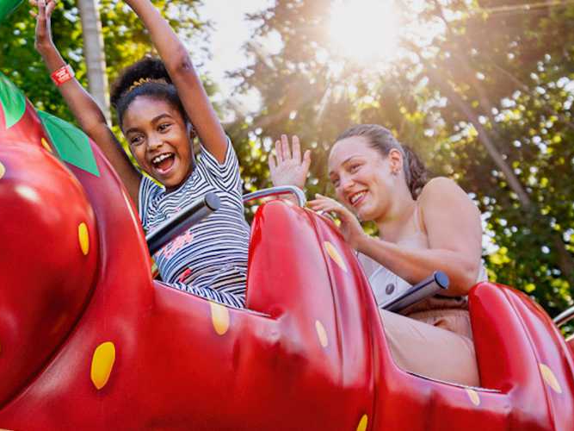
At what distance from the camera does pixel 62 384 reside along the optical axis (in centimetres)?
192

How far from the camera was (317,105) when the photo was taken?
35.0 ft

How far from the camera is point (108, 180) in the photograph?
2100 mm

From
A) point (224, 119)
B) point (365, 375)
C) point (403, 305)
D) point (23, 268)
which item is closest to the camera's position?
point (23, 268)

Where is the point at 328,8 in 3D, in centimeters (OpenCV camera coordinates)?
(38, -194, 1101)

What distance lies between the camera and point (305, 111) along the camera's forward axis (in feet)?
34.8

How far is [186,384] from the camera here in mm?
2007

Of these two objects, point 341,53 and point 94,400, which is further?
point 341,53

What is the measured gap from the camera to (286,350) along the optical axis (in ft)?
6.95

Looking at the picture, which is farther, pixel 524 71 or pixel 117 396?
pixel 524 71

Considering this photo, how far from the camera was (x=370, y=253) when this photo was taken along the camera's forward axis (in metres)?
2.83

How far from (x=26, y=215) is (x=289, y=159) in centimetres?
155

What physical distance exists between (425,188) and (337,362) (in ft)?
3.20

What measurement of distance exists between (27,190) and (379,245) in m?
1.18

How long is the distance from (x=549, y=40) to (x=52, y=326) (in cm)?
1030

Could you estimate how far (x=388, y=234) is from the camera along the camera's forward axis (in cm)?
314

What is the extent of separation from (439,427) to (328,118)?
27.7ft

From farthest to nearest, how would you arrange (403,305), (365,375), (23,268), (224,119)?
(224,119) > (403,305) > (365,375) > (23,268)

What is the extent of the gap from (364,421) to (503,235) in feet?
35.3

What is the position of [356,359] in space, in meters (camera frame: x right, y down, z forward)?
(0.13, 0.27, 2.21)

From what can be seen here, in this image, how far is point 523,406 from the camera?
2476mm

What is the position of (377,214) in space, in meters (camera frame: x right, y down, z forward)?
(0.24, 0.00, 3.10)

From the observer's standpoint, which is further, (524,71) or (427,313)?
(524,71)
